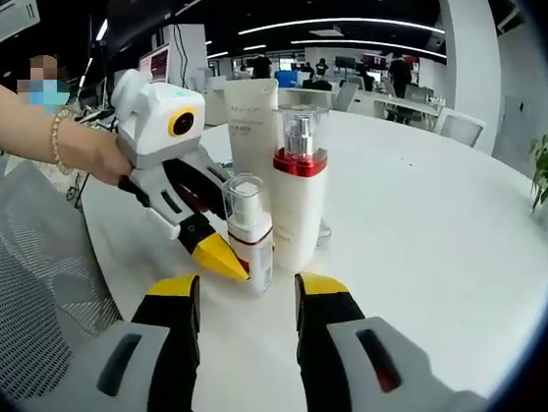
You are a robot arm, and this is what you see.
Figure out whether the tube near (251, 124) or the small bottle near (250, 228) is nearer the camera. The small bottle
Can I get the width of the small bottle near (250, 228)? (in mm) 34 millimetres
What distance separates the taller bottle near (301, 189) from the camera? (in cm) 15.3 centimetres
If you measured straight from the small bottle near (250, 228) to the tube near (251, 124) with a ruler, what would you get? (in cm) 9.0 centimetres
